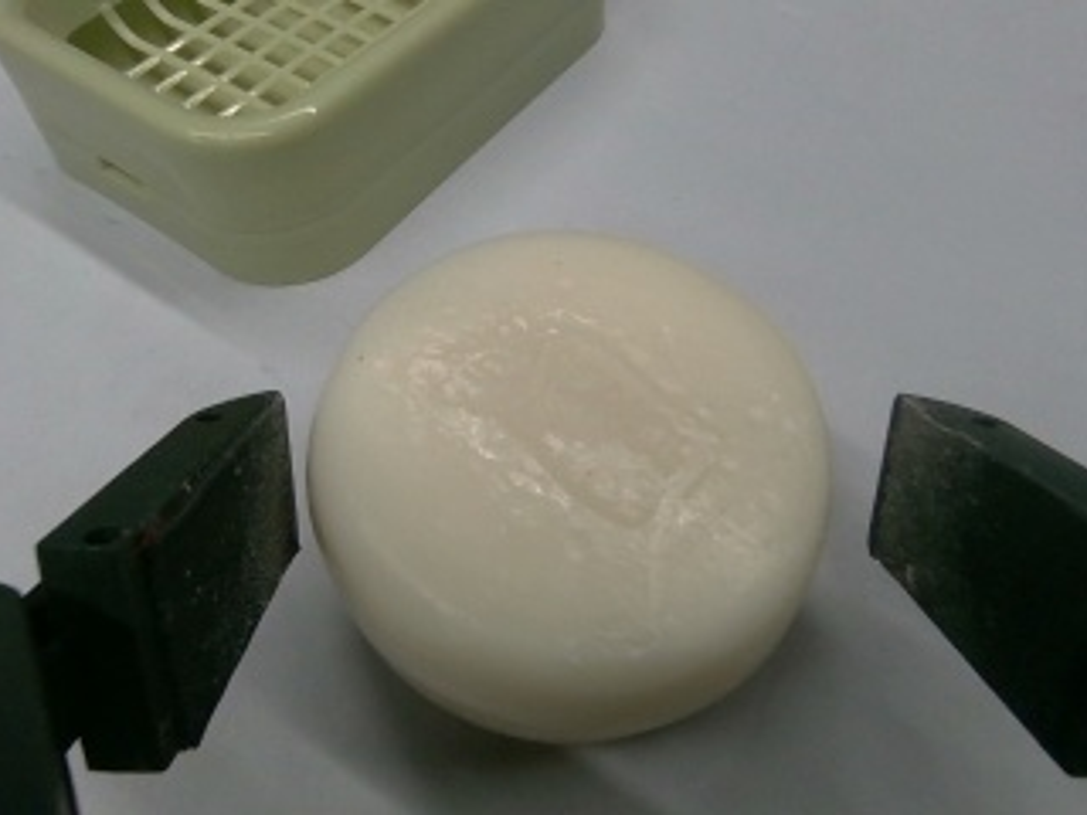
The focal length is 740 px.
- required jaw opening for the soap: 6.1 cm
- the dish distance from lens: 12.1 cm
